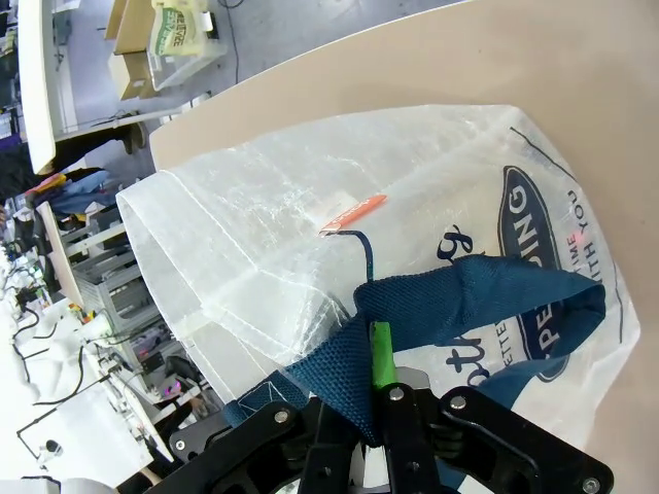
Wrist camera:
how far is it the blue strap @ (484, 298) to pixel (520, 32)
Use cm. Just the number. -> 25.1
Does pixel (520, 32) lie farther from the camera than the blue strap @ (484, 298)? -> Yes
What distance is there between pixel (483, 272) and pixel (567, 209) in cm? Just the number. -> 15.3
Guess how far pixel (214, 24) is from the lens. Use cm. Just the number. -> 148.5
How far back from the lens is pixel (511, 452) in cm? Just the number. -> 7.5
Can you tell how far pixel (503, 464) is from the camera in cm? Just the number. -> 7.7
